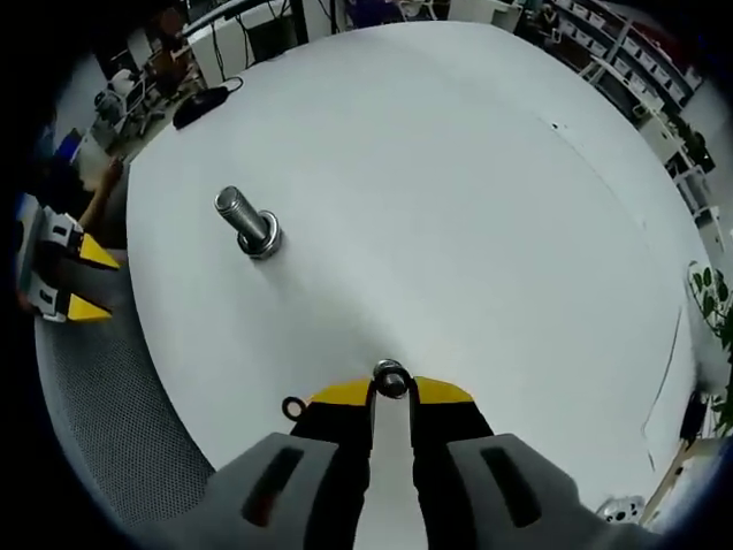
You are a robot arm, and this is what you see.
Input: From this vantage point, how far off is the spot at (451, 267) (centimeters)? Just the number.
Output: 17.8
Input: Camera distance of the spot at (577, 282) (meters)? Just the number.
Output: 0.168
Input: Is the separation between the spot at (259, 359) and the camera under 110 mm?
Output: Nope.
